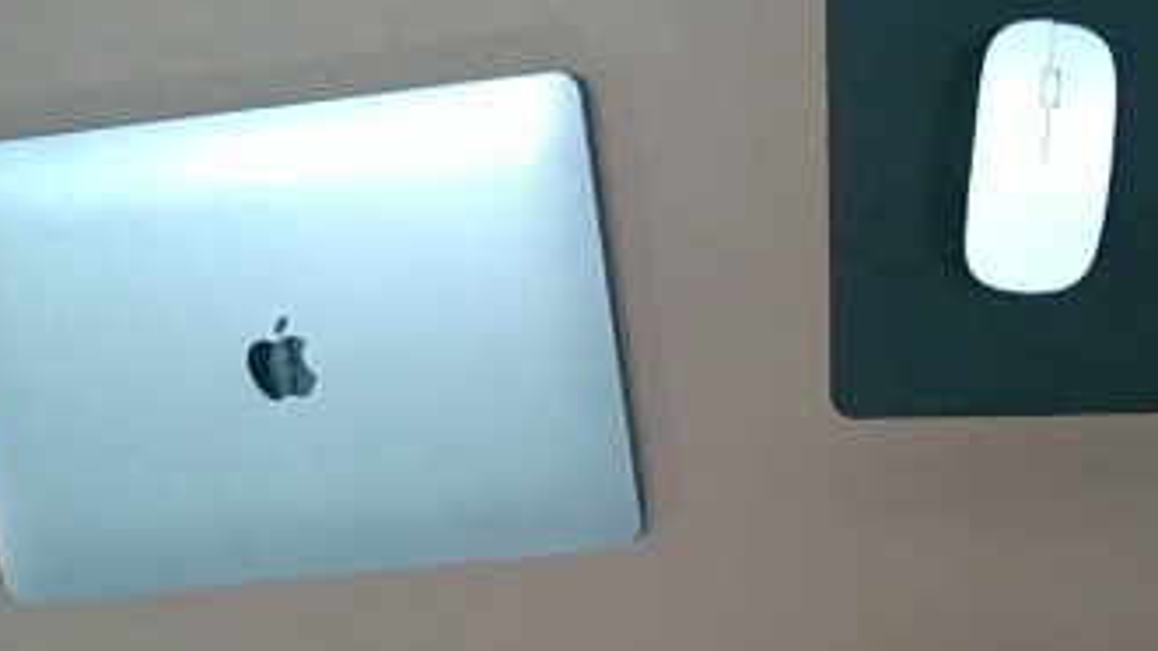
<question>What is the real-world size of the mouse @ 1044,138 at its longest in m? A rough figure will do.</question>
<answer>0.11 metres.</answer>
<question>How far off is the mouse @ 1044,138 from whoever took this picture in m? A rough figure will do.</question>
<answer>0.55 metres.</answer>
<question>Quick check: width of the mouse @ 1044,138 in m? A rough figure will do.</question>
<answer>0.06 metres.</answer>
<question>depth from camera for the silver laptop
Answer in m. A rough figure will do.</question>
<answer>0.61 metres.</answer>
